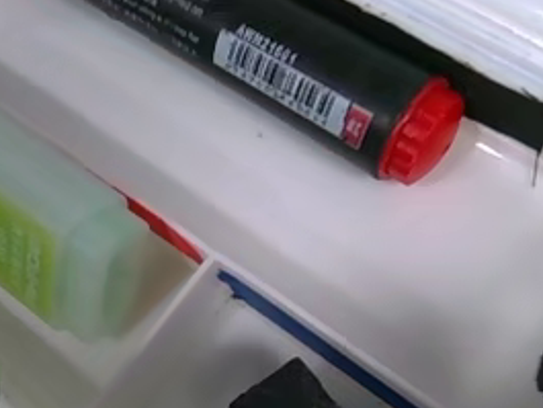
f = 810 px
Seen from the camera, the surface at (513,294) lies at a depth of 0.136 m.
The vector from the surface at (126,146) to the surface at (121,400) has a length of 0.049 m.
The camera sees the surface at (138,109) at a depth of 0.153 m.
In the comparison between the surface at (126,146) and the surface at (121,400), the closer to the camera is the surface at (121,400).
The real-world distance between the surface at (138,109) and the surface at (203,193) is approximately 0.022 m.
